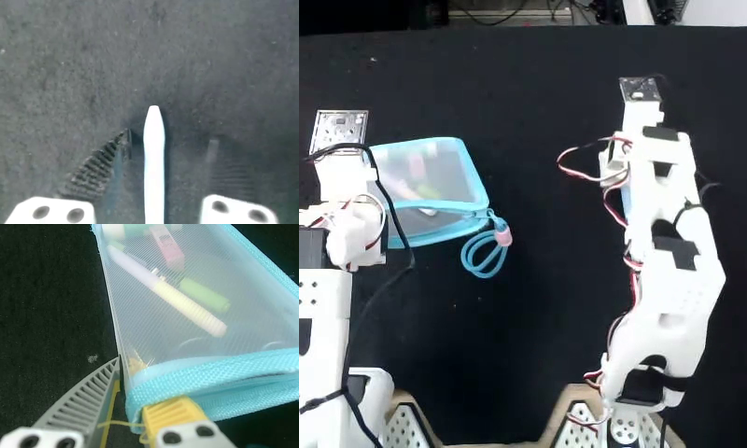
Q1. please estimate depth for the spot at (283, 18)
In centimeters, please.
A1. 10.5 centimetres

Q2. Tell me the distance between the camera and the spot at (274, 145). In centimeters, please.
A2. 12.0 centimetres

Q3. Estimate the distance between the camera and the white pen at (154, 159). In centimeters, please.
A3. 11.4 centimetres

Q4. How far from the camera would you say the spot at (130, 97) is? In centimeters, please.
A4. 11.5 centimetres

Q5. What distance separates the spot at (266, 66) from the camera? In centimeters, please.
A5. 11.0 centimetres

